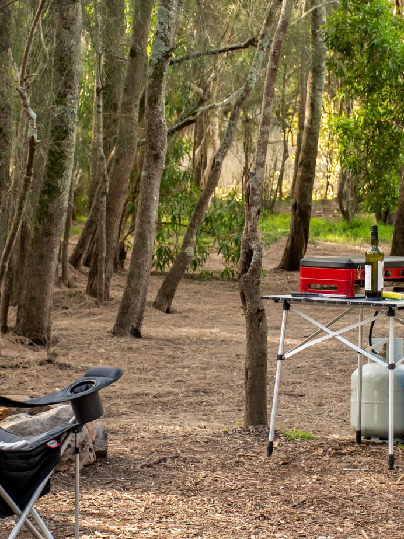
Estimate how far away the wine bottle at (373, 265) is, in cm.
498.4
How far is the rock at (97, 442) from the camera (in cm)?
507.4
